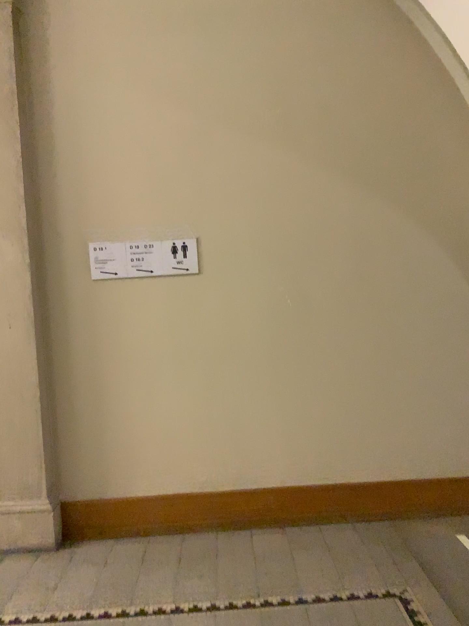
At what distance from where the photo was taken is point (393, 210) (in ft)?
10.0

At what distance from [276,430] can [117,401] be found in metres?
0.96

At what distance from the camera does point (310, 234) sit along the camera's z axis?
3057mm

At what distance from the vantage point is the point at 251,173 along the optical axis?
120 inches

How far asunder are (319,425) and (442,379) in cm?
78

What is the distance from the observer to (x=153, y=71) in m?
3.01

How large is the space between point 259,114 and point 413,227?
1118mm

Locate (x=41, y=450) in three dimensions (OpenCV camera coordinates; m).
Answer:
(-1.10, 0.82, 2.97)

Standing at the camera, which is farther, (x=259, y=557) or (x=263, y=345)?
(x=263, y=345)

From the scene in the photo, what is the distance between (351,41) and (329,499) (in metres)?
2.68

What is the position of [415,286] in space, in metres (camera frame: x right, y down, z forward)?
(1.08, -0.12, 3.07)

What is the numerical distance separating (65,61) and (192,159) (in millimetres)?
919

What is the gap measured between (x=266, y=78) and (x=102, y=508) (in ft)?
8.89

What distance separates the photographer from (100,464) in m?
3.10

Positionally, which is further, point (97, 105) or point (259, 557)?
point (97, 105)

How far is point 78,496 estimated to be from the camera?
3109mm

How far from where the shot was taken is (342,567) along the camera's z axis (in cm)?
261

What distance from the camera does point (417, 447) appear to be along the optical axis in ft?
10.2

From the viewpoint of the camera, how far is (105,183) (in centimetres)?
303

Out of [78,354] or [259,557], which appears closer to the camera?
[259,557]

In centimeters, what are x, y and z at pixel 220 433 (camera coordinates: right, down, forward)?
(-8, 76, 310)
